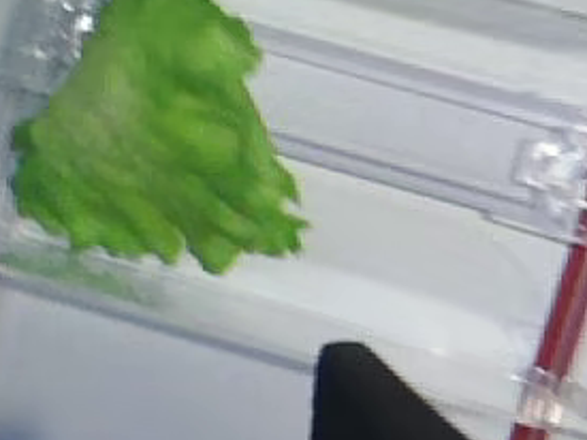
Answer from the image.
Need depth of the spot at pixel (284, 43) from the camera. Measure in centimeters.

around 30.1cm

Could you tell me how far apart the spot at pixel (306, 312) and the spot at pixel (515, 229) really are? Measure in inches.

around 2.5in

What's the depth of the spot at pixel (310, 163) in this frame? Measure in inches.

around 11.9in

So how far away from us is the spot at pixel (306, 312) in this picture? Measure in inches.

around 12.0in

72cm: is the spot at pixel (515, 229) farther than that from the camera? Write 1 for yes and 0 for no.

0

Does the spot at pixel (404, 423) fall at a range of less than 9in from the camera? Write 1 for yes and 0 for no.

1

